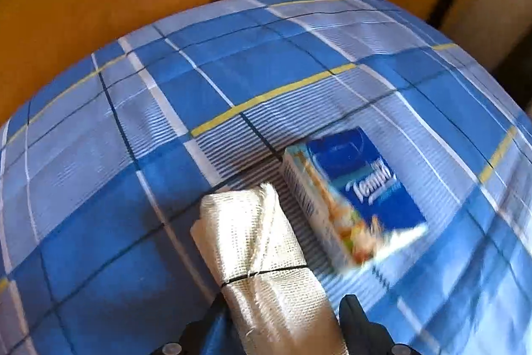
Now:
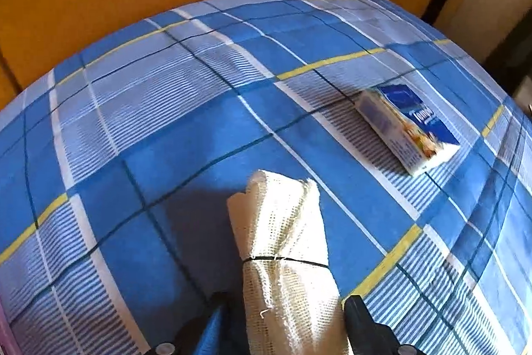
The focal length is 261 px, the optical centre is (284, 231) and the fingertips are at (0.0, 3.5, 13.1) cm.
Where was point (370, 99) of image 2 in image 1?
[291, 166]
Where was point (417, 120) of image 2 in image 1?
[356, 197]
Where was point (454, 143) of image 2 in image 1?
[417, 225]
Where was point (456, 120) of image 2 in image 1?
[445, 165]
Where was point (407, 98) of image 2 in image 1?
[352, 157]
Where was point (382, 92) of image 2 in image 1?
[310, 153]
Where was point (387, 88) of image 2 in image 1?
[324, 141]
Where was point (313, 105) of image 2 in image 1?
[224, 173]
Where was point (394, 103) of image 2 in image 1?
[326, 170]
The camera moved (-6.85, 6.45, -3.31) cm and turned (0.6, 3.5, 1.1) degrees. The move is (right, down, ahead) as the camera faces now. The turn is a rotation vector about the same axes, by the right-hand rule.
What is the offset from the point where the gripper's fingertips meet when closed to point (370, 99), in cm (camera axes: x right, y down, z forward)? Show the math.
Match in image 1: (291, 166)
Lens distortion: too large to triangulate
Estimated depth ≈ 16.8 cm
Right of the camera ≈ 6.3 cm
Down from the camera ≈ -9.8 cm
From the fingertips = (right, down, depth) - fingertips = (6.3, -9.8, 16.8) - (0.0, 3.5, 13.1) = (6.3, -13.3, 3.7) cm
Would the fingertips close on that exact spot? no
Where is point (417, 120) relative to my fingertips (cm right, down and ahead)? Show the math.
Match in image 1: (356, 197)
Lens distortion: too large to triangulate
Estimated depth ≈ 15.9 cm
Right of the camera ≈ 9.6 cm
Down from the camera ≈ -8.0 cm
From the fingertips = (right, down, depth) - fingertips = (9.6, -8.0, 15.9) - (0.0, 3.5, 13.1) = (9.6, -11.5, 2.8) cm
Would the fingertips close on that exact spot? no
